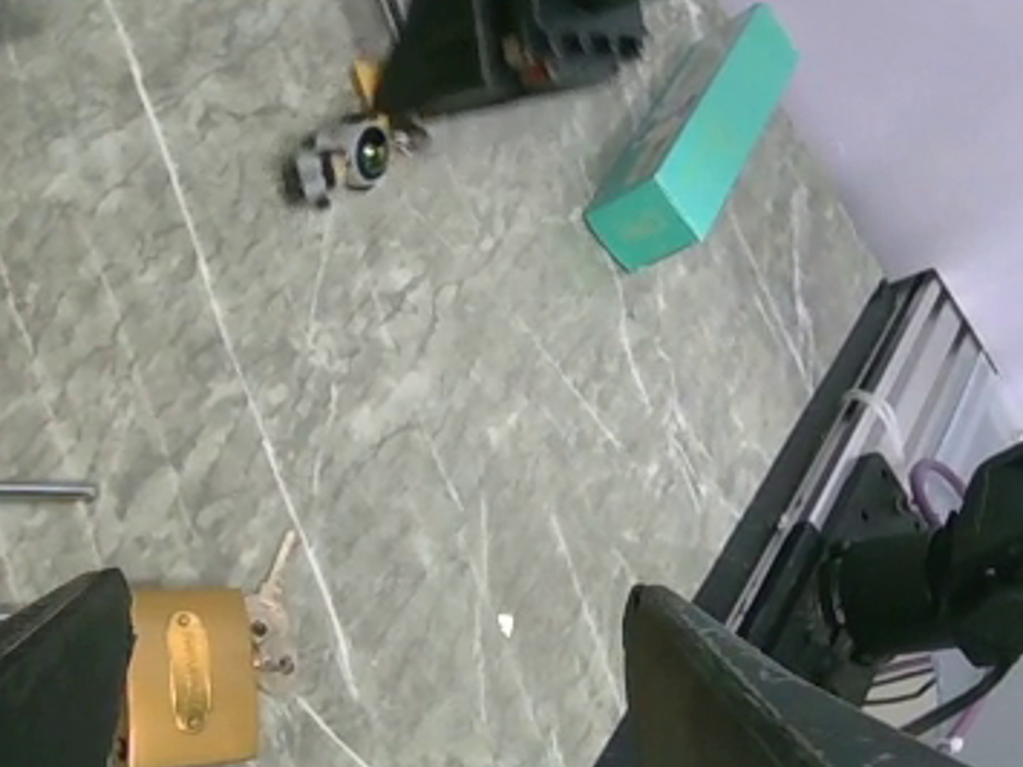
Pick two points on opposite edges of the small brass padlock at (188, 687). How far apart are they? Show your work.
Real size ≈ 5.5 cm
Edges: (188, 589), (188, 765)
Size in the image = 765 - 589 = 176 px
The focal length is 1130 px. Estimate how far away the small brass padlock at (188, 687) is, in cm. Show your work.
Distance from the camera = focal length · real size / size in the image = 1130 · 5.5 / 176 = 35.3 cm
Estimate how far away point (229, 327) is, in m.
0.42
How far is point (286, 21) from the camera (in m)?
0.47
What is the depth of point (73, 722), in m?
0.13
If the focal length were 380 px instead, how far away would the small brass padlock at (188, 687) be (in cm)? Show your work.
Distance from the camera = focal length · real size / size in the image = 380 · 5.5 / 176 = 11.9 cm
